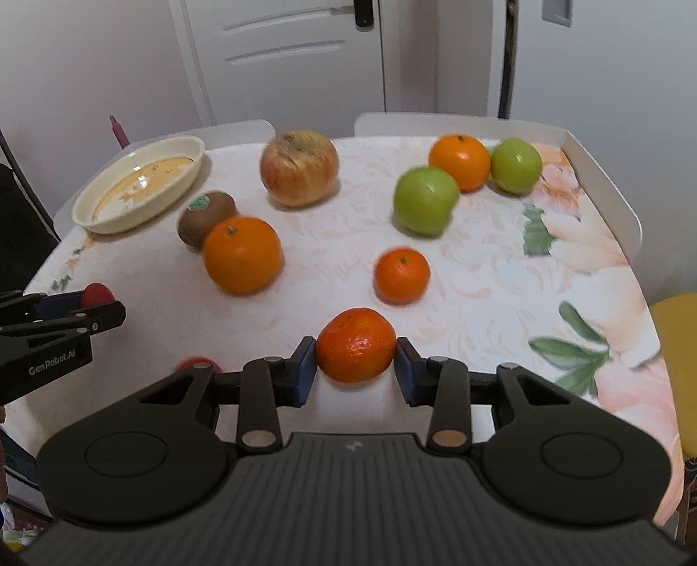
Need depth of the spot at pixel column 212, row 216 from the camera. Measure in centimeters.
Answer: 25.1 cm.
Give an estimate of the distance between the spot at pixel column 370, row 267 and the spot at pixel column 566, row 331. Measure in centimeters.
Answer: 14.8 cm.
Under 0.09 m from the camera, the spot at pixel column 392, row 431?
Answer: No.
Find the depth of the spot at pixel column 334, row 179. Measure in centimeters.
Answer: 28.0 cm.
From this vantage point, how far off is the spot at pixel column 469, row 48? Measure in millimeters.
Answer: 447 mm.
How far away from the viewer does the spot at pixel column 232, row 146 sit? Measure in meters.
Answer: 0.402 m.
